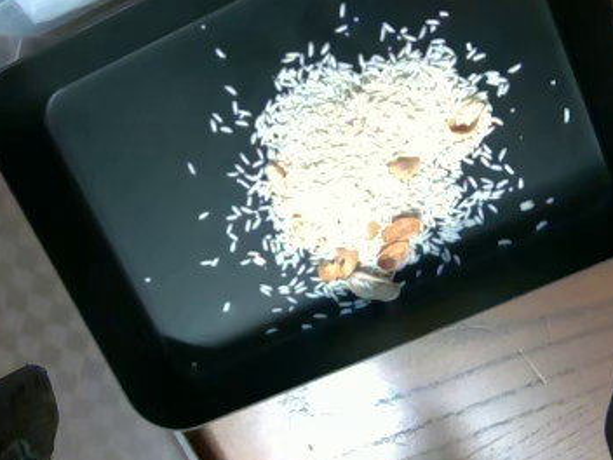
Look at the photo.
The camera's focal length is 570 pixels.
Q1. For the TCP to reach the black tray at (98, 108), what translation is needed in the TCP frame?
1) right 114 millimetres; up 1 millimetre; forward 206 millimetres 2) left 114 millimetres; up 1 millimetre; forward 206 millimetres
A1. 2

